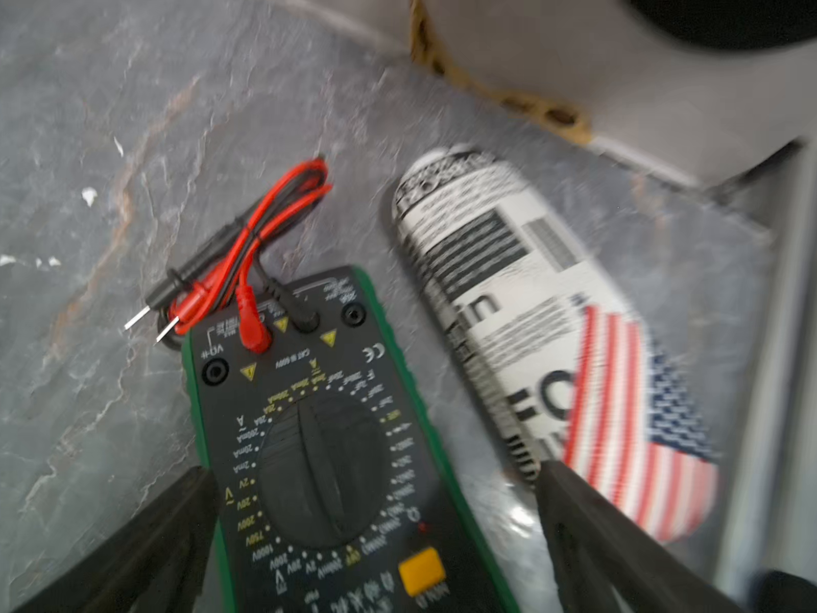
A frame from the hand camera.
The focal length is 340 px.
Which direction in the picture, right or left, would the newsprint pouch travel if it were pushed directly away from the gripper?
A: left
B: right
B

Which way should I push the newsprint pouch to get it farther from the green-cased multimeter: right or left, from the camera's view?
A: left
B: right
B

